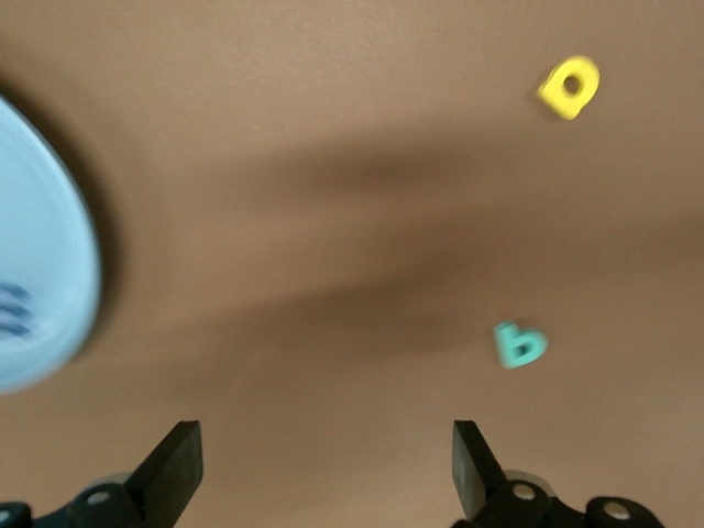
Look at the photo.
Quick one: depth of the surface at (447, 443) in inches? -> 12.2in
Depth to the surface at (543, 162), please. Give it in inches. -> 9.4in
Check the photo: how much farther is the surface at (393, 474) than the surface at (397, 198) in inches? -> 2.9in
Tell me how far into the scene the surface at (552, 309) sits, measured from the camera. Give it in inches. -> 10.7in
